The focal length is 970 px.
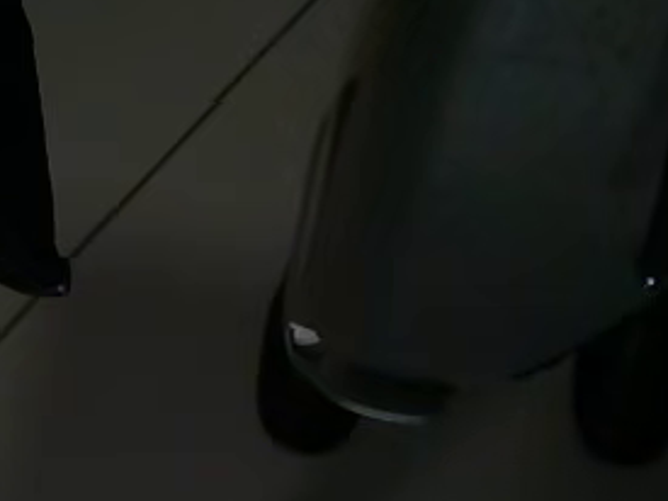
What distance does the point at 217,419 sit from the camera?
60.6cm

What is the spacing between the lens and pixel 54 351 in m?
0.610

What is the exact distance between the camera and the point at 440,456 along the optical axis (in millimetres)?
607

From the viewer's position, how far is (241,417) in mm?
607

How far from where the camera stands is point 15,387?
0.603 m

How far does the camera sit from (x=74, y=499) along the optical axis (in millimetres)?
590

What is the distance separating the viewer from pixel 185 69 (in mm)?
653

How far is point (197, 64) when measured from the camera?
0.655m

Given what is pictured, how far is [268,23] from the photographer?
66.5 cm
